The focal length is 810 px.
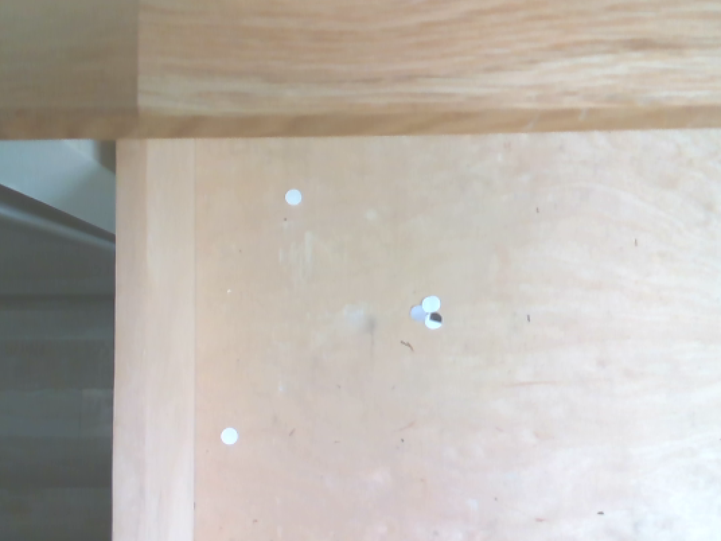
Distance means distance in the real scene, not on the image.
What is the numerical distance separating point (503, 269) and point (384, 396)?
8.3cm

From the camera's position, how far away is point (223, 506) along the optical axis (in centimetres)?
38.9

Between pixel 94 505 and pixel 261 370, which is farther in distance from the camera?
pixel 94 505

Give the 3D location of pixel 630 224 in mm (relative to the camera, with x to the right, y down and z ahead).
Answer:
(128, -22, 390)

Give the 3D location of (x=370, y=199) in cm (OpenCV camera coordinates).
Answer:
(0.5, -3.4, 39.2)

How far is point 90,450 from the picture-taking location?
3.822ft

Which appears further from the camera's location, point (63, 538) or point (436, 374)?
point (63, 538)

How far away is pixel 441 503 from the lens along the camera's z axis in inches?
15.28

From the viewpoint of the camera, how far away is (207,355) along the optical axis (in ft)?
1.283

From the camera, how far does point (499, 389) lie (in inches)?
15.31

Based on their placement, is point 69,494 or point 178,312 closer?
point 178,312

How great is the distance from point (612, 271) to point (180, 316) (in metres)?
0.203

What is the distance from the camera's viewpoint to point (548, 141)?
391mm

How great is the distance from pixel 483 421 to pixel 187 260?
159 mm

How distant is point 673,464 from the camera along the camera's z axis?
1.269ft

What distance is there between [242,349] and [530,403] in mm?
139

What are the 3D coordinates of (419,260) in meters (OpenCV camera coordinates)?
(0.028, -0.005, 0.391)

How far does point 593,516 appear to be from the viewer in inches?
15.24

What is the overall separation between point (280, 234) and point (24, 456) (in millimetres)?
927

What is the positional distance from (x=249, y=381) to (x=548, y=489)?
150 millimetres

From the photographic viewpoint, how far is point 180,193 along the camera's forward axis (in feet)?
1.221
